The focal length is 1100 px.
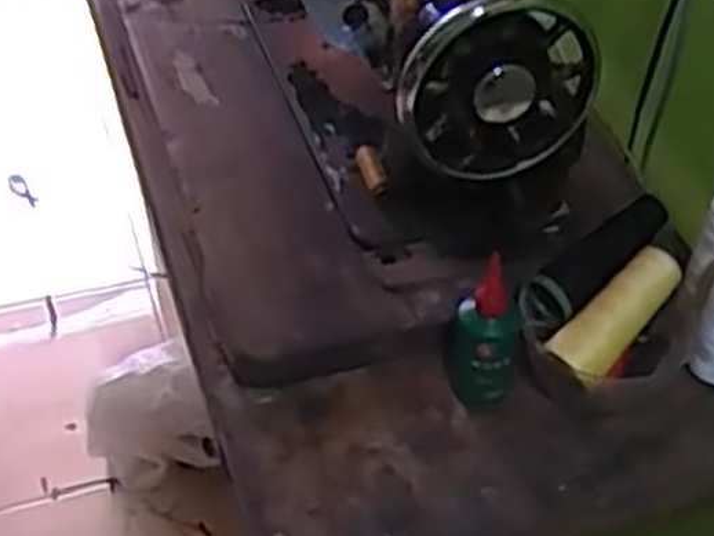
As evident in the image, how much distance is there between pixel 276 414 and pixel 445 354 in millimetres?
123

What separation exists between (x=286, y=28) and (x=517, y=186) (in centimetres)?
33.8

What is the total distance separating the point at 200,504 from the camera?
1.574 m

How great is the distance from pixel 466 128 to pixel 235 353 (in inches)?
8.60

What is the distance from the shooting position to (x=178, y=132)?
0.937 metres

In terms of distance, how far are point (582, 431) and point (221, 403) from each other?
24.7cm

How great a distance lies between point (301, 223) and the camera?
85.3 cm

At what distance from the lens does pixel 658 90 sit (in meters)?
0.919

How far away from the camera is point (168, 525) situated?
158.8cm

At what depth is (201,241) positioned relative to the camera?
2.777ft

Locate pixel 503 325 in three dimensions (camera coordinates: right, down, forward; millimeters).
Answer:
(95, 37, 702)

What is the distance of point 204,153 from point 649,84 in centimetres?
37.2

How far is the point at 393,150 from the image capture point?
2.908ft

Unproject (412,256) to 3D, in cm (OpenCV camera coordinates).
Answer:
(4.3, -0.8, 83.4)

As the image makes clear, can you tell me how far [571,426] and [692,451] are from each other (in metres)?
0.087

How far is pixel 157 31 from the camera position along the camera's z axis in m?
1.075

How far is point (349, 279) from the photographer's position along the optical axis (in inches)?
32.06

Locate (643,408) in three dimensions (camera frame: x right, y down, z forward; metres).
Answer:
(0.195, 0.096, 0.728)
